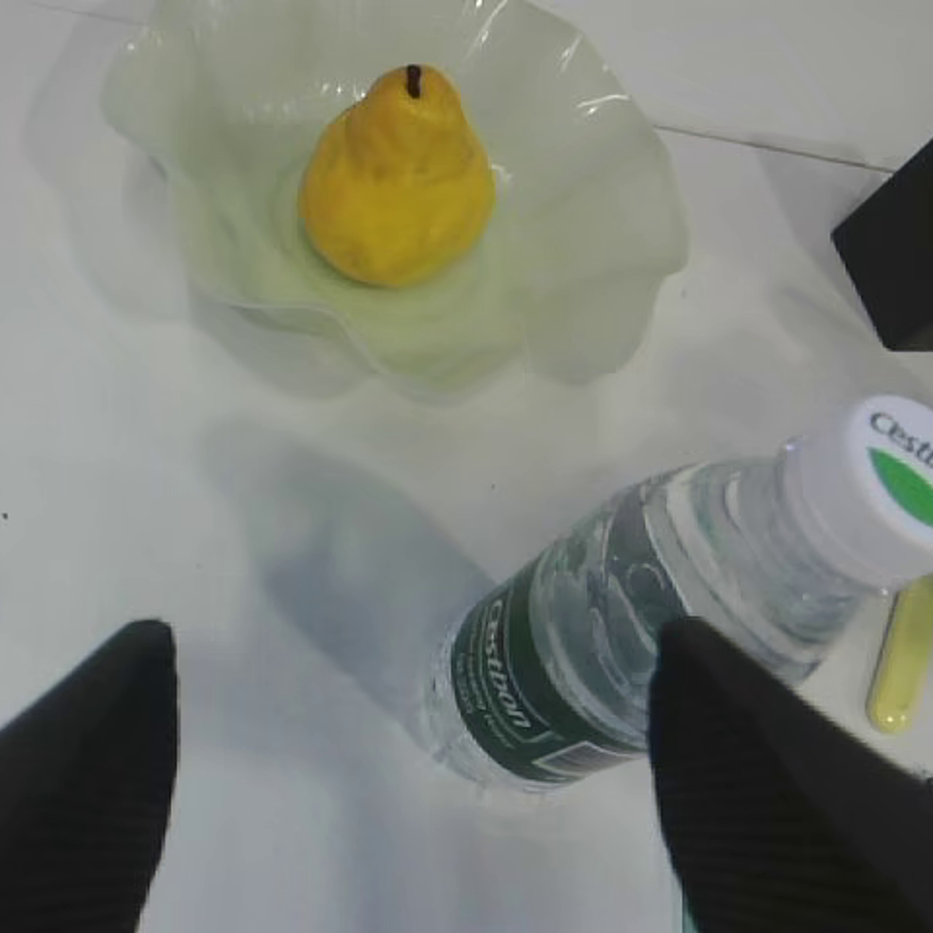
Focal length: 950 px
Measured along the approach axis, the fingertips are short of the yellow pear by 0.238 m.
The arm brings its fingertips to the scalloped pale-green plate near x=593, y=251 by translating the gripper 0.077 m right, 0.002 m up and 0.300 m forward.
In the left-right direction, the yellow pear is displaced from the claw by 0.005 m left.
The gripper's vertical error to the yellow pear, expressed in its own frame, is 0.038 m up.
